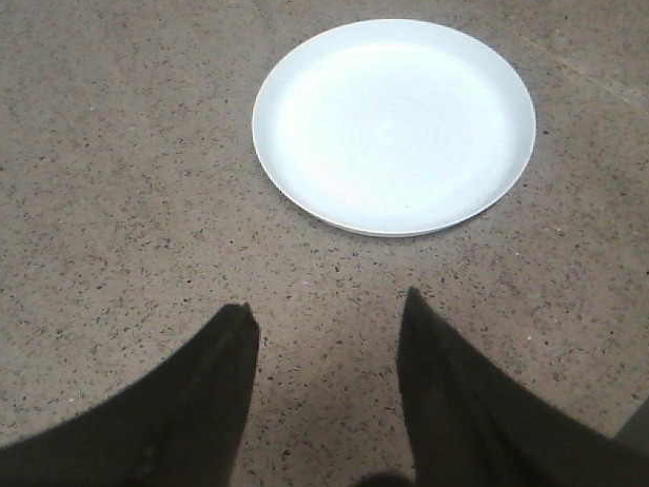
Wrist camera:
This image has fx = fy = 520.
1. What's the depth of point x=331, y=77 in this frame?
Maybe 0.376 meters.
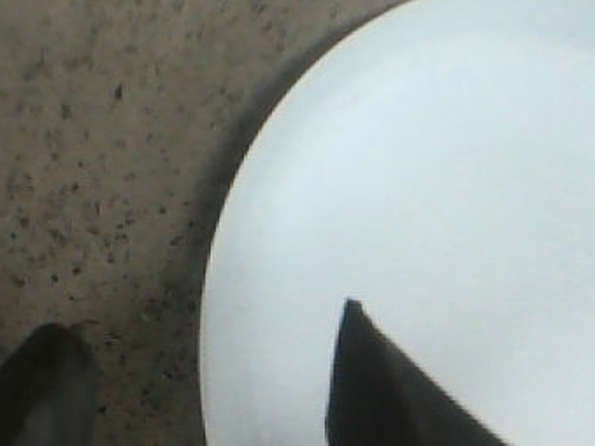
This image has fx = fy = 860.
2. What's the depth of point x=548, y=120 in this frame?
Maybe 0.230 meters.
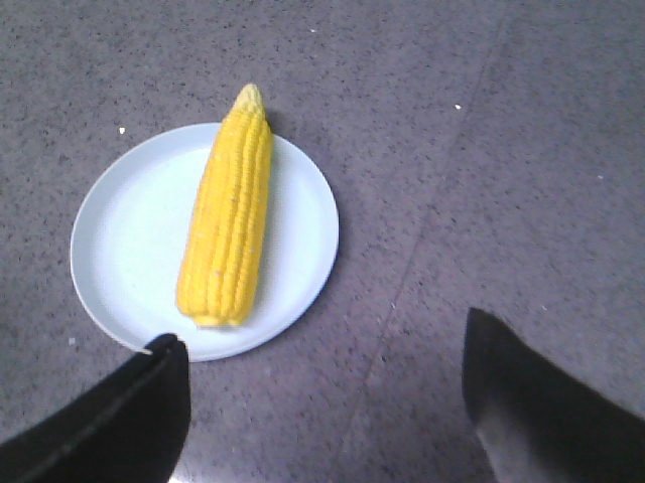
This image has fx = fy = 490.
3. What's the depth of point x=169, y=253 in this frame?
Maybe 0.358 meters.
